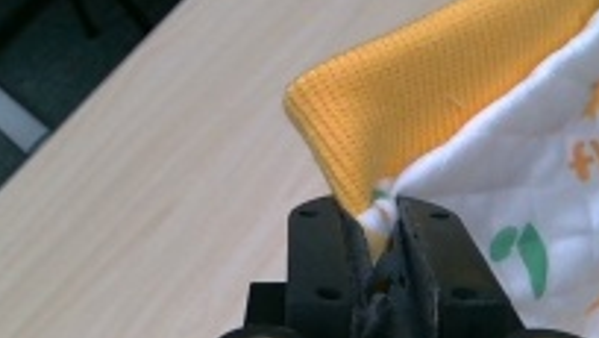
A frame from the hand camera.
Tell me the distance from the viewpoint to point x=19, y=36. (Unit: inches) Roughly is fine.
Approximately 67 inches.
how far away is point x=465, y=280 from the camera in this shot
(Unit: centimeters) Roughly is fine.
Somewhere near 8 centimeters.
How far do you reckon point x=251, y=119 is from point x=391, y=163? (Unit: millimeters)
Looks like 265 millimeters.
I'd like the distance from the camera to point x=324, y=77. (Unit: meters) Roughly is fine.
Roughly 0.10 meters.
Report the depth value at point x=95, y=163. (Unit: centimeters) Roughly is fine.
Close to 39 centimeters.
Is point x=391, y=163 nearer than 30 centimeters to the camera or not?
yes
